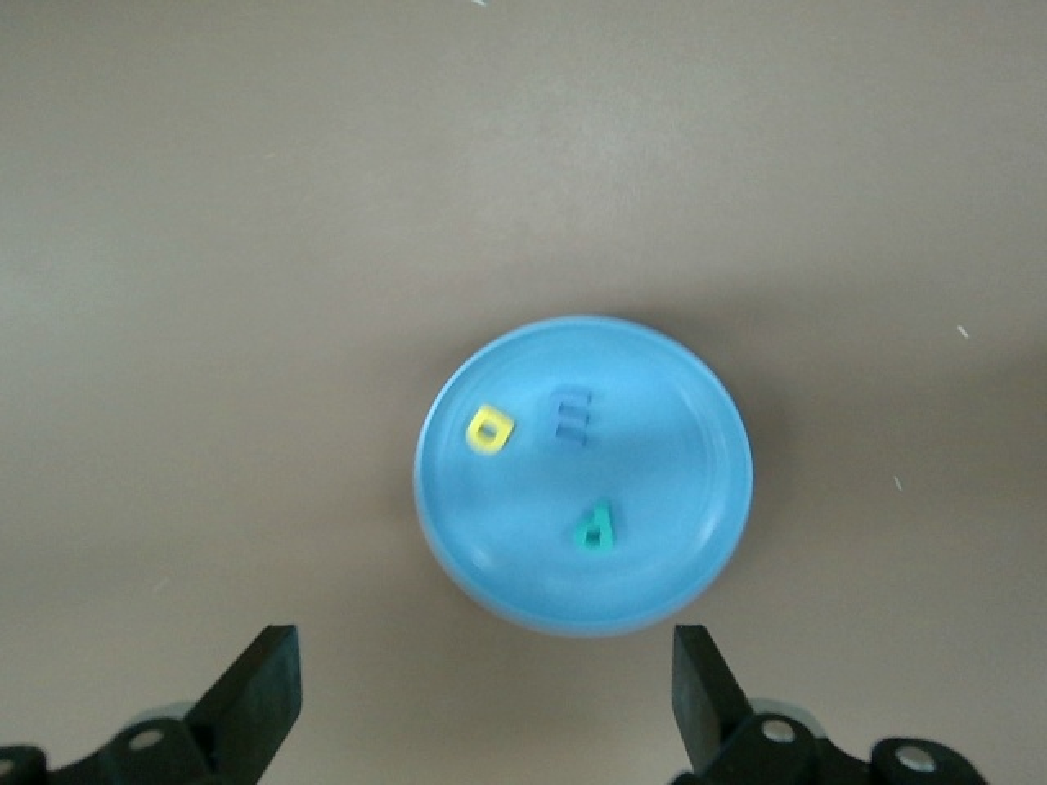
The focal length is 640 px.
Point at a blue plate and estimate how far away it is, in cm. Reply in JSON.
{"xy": [583, 462], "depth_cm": 39.1}
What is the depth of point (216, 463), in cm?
41.3
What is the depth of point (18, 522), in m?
0.433
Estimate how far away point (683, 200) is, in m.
0.356
